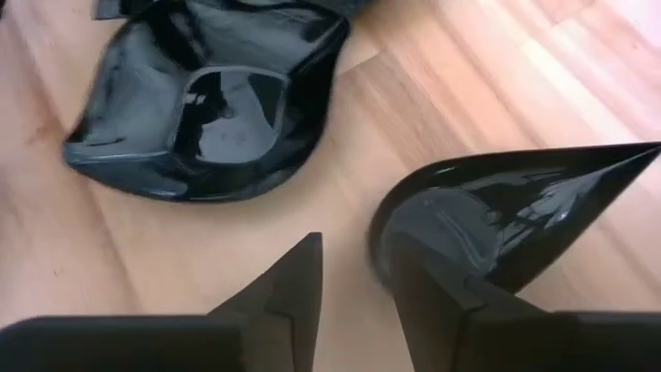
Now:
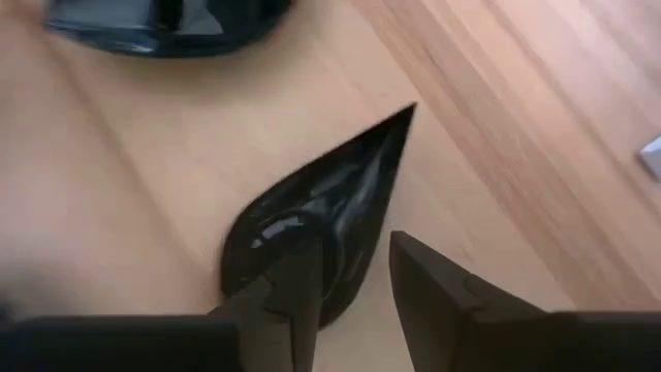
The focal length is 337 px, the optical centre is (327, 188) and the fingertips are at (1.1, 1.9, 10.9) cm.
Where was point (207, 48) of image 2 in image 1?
[227, 192]
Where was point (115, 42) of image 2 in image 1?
[143, 189]
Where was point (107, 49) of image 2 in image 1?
[137, 193]
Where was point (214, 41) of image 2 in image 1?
[235, 186]
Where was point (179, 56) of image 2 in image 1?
[204, 201]
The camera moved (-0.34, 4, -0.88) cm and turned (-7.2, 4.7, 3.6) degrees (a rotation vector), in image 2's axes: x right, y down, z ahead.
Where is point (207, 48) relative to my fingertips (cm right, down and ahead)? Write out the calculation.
Match in image 1: (227, 192)
Lens distortion: small
With the camera's turn undone = (227, 192) rotated by (7.2, -4.7, -3.6) degrees = (195, 156)
Disparity in y = 156 - 48 = 108 px
Pixels from centre = 156 - 188 = -32 px
Depth = (focal length * move down - pixels from centre * move ahead) / disparity = (337 * 4 - (-32) * (-0.88)) / 108 = (1348 - 28.16) / 108 = 1319.84 / 108 = 12.2 cm
Right of the camera = (x - centre x) * depth / focal length = (207 - 327) * 12.2 / 337 = -4.3 cm
Down from the camera = (y - centre y) * depth / focal length = (48 - 188) * 12.2 / 337 = -5.1 cm
Offset = (right, down, depth) - fingertips = (-4.3, -5.1, 12.2) - (1.1, 1.9, 10.9) = (-5.4, -7.0, 1.3) cm
Between the fingers? no
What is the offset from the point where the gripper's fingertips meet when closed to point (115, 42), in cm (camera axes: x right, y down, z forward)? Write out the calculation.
Match in image 1: (143, 189)
Lens distortion: small
With the camera's turn undone = (143, 189) rotated by (7.2, -4.7, -3.6) degrees = (103, 159)
Disparity in y = 159 - 42 = 117 px
Pixels from centre = 159 - 188 = -29 px
Depth = (focal length * move down - pixels from centre * move ahead) / disparity = (337 * 4 - (-29) * (-0.88)) / 117 = (1348 - 25.52) / 117 = 1322.48 / 117 = 11.3 cm
Right of the camera = (x - centre x) * depth / focal length = (115 - 327) * 11.3 / 337 = -7.1 cm
Down from the camera = (y - centre y) * depth / focal length = (42 - 188) * 11.3 / 337 = -4.9 cm
Offset = (right, down, depth) - fingertips = (-7.1, -4.9, 11.3) - (1.1, 1.9, 10.9) = (-8.2, -6.8, 0.4) cm
Between the fingers? no
